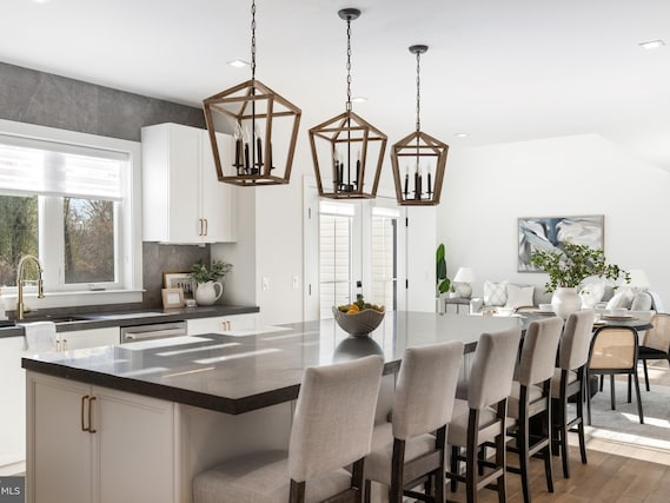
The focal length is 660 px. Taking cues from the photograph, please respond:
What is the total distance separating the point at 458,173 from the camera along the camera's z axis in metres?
11.9

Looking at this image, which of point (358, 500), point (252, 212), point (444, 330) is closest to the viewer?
point (358, 500)

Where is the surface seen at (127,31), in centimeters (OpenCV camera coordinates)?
(-119, -126, 378)

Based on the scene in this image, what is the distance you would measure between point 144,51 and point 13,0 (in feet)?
3.10

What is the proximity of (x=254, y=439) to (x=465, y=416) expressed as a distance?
3.50 feet

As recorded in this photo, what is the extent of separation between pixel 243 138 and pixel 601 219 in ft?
29.4

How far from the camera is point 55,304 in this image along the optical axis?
4742mm

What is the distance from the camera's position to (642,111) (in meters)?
6.00

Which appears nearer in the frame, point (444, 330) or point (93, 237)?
point (444, 330)

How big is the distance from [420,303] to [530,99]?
10.2 ft

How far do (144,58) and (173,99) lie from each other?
3.92ft

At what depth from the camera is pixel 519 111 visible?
5.99 metres

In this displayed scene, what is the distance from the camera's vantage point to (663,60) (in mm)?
4456

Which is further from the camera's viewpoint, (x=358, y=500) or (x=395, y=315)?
(x=395, y=315)

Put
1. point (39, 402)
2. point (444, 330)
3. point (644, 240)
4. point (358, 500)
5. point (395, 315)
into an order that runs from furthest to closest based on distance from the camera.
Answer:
point (644, 240)
point (395, 315)
point (444, 330)
point (39, 402)
point (358, 500)

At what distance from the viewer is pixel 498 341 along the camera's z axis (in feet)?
9.63

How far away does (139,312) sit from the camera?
5097 millimetres

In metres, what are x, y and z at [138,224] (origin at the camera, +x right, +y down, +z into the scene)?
(-1.58, -0.22, 5.31)

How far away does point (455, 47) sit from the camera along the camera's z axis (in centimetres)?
413

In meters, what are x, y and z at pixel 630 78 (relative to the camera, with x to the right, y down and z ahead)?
(2.15, -1.26, 4.89)

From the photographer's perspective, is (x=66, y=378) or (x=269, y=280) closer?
(x=66, y=378)

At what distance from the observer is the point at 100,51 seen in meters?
4.17

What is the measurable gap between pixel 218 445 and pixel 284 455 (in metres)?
0.25
